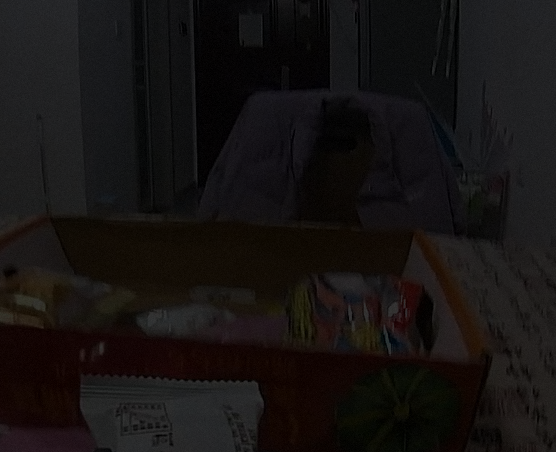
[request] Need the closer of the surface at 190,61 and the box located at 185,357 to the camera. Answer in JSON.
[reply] {"answer": "box located at 185,357"}
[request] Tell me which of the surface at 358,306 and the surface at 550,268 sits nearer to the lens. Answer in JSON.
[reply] {"answer": "surface at 358,306"}
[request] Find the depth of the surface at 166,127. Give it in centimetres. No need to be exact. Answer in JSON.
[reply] {"answer_cm": 417}
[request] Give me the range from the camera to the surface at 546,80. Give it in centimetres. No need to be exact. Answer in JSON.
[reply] {"answer_cm": 159}
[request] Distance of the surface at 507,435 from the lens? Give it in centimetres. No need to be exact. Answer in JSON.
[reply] {"answer_cm": 29}
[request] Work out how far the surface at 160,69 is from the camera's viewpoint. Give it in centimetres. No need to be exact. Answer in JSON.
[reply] {"answer_cm": 403}
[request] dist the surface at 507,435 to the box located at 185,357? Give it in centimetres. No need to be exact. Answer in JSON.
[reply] {"answer_cm": 19}
